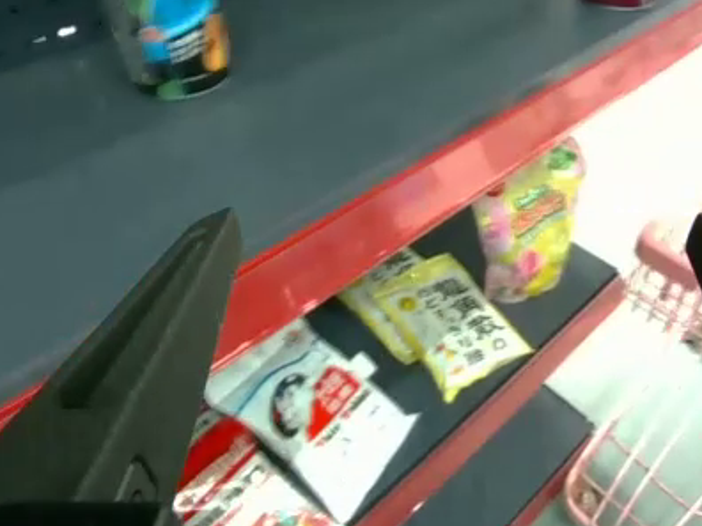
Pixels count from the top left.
- pixel (598, 64) distance to camera (inches): 15.4
- range pixel (327, 77) to pixel (75, 146) (inches): 6.4
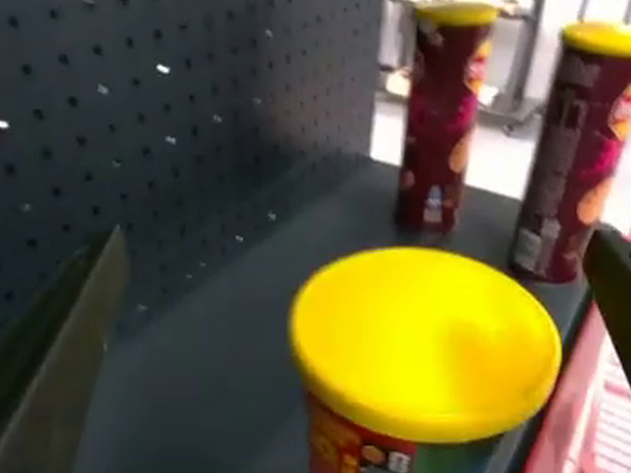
- pixel (563, 180) distance to camera (inches): 17.8
- range pixel (193, 363) to pixel (205, 265) (inches): 4.3
